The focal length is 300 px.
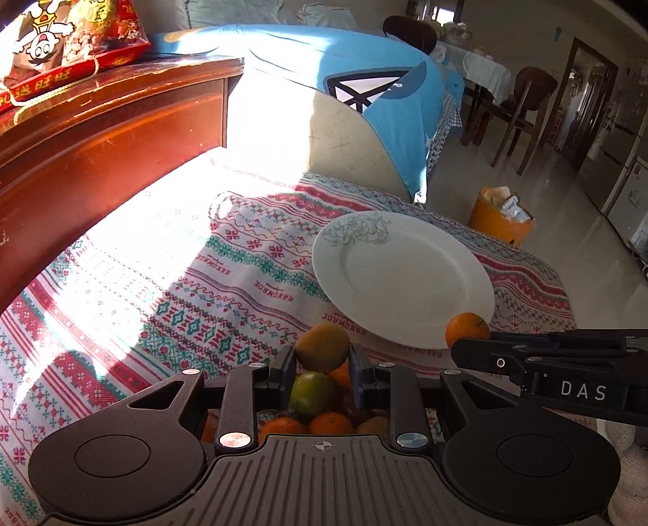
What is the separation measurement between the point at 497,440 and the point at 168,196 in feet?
1.28

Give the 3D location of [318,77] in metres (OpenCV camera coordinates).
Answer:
(-0.008, -0.275, 0.346)

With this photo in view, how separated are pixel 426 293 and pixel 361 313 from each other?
82mm

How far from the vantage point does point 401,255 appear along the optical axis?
33.5 cm

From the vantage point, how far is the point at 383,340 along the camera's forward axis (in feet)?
0.83

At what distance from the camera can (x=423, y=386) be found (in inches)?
3.58

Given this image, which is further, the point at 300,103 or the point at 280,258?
the point at 300,103

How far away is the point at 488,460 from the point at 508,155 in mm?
2744

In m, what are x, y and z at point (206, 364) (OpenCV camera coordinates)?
(-0.087, 0.063, 0.205)

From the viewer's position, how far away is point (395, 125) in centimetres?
35.3

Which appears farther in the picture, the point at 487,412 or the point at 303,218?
the point at 303,218

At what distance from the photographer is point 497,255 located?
0.38 metres

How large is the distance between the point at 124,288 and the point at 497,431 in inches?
11.30

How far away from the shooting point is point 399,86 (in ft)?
1.05

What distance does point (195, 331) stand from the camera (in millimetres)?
227

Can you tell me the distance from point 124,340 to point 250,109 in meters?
0.39

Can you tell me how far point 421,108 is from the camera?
330 mm

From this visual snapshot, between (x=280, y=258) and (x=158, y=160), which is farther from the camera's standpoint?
(x=158, y=160)

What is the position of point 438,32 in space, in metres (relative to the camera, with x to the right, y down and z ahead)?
(0.853, -1.860, 1.586)

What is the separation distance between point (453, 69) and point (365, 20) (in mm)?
791

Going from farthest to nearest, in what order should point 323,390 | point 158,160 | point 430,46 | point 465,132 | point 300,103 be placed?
point 465,132, point 430,46, point 300,103, point 158,160, point 323,390

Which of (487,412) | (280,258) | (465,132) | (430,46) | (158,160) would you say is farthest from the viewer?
(465,132)

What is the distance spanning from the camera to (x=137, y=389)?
7.05 inches
